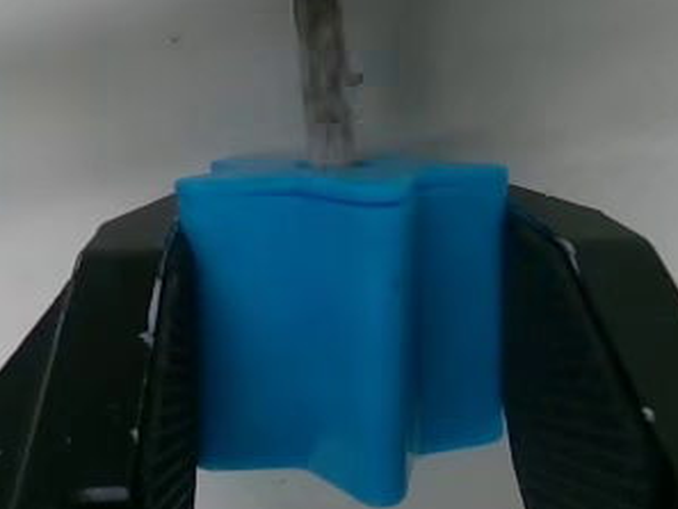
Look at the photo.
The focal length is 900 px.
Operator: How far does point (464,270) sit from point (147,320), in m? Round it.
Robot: Around 0.03 metres, point to point.
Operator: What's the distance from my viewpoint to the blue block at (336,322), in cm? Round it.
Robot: Approximately 8 centimetres.
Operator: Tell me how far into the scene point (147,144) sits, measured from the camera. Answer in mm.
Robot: That's 106 millimetres.
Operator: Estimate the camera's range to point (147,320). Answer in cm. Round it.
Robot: Point (147,320) sits about 7 centimetres away.
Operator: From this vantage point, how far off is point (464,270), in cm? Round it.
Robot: Roughly 9 centimetres.
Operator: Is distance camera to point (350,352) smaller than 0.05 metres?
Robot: No
